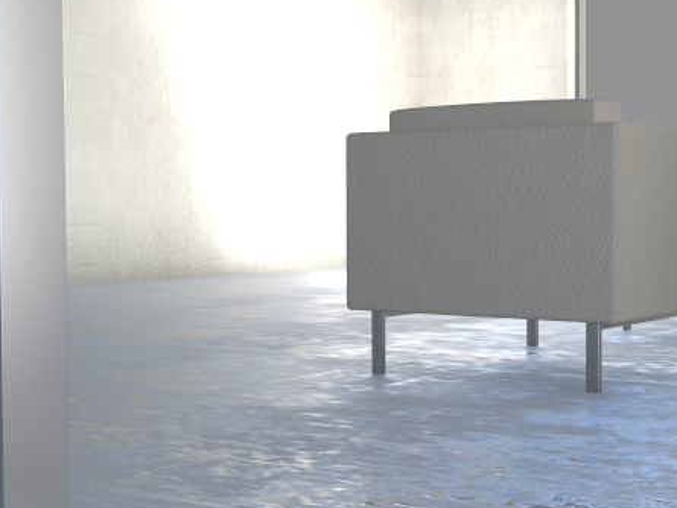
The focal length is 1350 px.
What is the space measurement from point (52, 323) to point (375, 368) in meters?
1.69

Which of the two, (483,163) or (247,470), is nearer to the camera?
(247,470)

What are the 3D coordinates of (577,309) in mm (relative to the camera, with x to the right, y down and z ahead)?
(527, 123, 2957)

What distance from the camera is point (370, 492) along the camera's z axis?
6.45 feet

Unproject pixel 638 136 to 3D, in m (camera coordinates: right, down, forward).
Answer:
(0.66, -0.26, 2.96)

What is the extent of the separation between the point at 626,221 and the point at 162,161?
4933mm

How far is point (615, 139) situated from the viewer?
9.47ft

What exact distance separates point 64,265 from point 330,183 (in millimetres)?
7041

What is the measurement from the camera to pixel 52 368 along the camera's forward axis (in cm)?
172

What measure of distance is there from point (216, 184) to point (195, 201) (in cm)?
20

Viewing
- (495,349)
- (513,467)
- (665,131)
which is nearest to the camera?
(513,467)

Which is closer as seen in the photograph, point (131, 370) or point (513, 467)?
point (513, 467)

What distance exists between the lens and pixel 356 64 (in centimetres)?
894

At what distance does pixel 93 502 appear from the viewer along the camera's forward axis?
1.92m

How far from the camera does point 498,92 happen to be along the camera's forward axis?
9073 mm

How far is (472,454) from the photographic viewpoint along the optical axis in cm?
225

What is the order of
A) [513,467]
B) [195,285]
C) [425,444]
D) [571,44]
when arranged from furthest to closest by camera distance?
[571,44] > [195,285] > [425,444] > [513,467]

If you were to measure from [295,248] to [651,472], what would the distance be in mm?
6464

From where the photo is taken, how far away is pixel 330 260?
8766 mm

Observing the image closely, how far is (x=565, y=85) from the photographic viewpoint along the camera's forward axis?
345 inches

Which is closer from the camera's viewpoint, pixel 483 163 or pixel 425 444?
pixel 425 444

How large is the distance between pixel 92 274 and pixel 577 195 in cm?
462

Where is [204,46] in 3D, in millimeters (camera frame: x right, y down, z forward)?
(-769, -1197, 7813)
